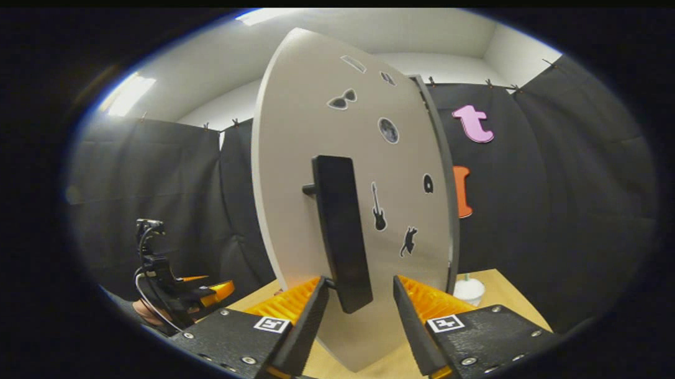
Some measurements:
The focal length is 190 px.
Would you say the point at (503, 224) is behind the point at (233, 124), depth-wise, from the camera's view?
no
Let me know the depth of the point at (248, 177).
97.4 centimeters
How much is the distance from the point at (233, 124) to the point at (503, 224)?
165.5 centimeters
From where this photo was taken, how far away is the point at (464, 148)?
74.4 centimeters
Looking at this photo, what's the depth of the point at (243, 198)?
97.2 centimeters
